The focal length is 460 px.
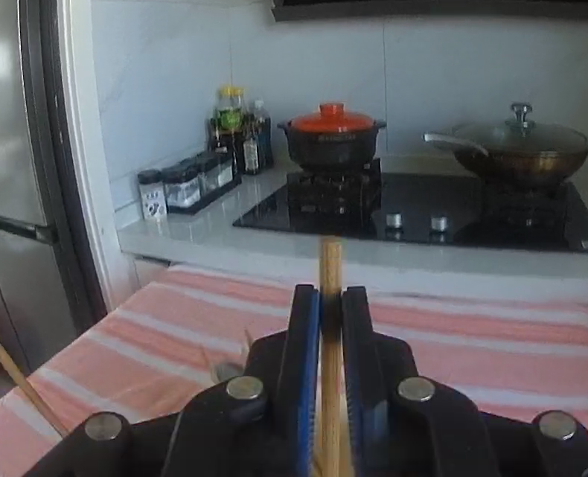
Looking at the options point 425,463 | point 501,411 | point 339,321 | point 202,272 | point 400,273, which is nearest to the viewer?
point 425,463

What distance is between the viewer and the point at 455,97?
112.6 centimetres

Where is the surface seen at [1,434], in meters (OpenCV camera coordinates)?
(-0.387, 0.272, 0.475)

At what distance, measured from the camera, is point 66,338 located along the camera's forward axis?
1150 millimetres

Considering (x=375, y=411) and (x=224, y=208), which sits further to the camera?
(x=224, y=208)

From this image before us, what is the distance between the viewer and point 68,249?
968 mm

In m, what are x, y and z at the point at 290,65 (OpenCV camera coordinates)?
(-0.014, -0.499, 1.263)

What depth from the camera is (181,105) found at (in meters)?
1.132

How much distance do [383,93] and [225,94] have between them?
1.491 ft

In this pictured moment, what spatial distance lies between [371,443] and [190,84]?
120.5cm

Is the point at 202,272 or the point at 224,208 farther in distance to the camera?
the point at 224,208

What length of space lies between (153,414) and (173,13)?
947mm

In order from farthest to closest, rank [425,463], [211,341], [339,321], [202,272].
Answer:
[202,272], [211,341], [339,321], [425,463]

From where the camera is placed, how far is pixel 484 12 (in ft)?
3.154

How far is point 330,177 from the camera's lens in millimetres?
1034

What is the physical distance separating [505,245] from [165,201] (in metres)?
0.731

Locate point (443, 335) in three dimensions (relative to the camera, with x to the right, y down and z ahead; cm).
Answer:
(21.8, 14.8, 64.4)

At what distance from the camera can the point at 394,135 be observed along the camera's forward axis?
1.235 meters

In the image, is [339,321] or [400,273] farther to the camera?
[400,273]

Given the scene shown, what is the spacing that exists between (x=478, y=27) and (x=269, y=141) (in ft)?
2.236

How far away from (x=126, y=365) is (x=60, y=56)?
59.3cm

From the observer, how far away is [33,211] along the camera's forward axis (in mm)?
1003

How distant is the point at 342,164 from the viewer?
998 mm
